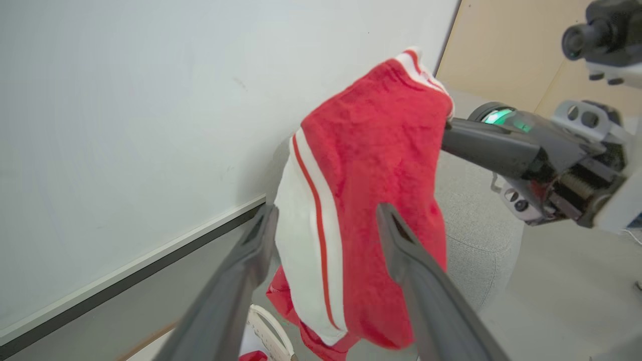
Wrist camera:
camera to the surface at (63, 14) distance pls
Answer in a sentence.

From where the picture was taken, the surface at (63, 14) is about 12.4 inches away.

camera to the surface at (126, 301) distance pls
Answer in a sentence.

From where the picture was taken, the surface at (126, 301) is about 22.7 inches away.

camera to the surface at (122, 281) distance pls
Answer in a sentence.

From where the picture was taken, the surface at (122, 281) is about 21.8 inches away.

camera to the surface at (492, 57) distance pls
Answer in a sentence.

From where the picture was taken, the surface at (492, 57) is about 40.0 inches away.

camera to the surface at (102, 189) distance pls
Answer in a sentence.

From where the picture was taken, the surface at (102, 189) is about 17.8 inches away.

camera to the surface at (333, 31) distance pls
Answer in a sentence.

From where the picture was taken, the surface at (333, 31) is about 29.4 inches away.

